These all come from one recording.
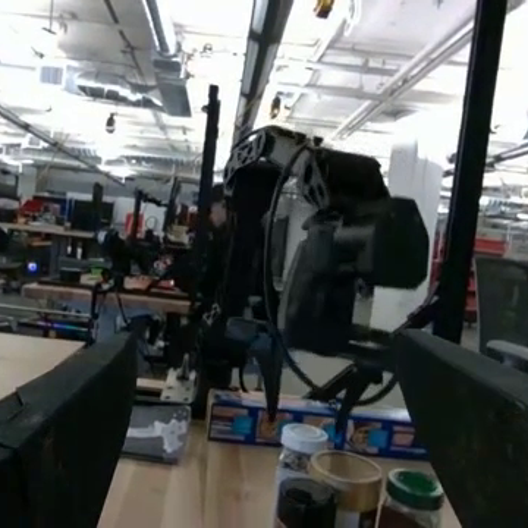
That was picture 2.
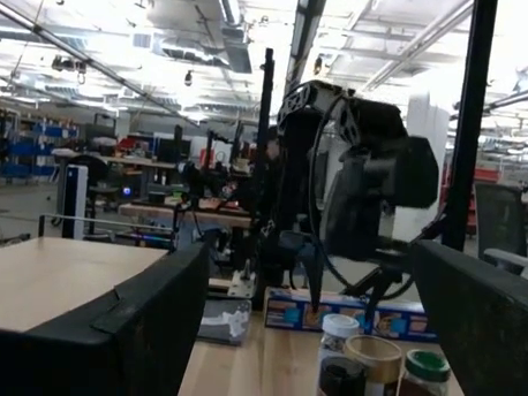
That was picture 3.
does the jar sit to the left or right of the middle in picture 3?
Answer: right
